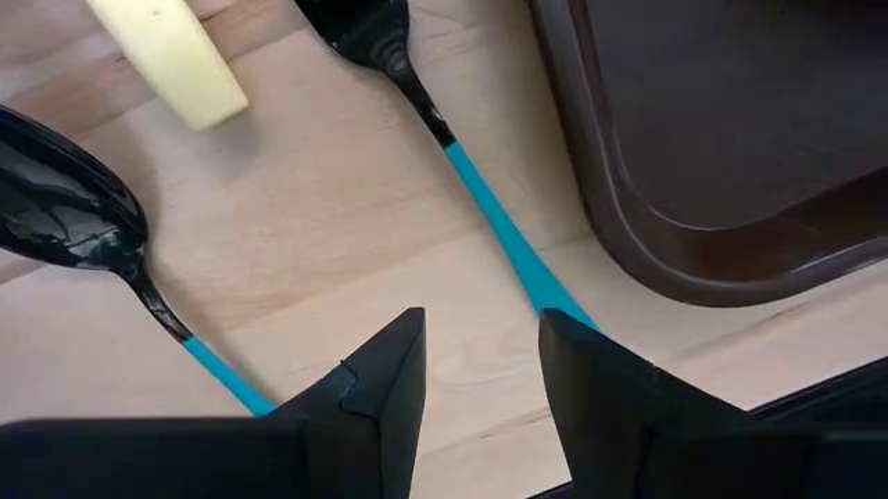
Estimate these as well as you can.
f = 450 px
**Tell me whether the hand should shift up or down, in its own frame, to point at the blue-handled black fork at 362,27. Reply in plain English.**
For pointing at the blue-handled black fork at 362,27, the required vertical shift in the gripper's own frame is up.

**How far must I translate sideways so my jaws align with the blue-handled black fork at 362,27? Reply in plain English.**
For the fingers to line up with the blue-handled black fork at 362,27, the hand should shift 3.4 cm left.

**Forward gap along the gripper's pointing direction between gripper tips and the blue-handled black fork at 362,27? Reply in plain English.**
The remaining forward travel before the fingers are even with the blue-handled black fork at 362,27 is 4.2 cm.

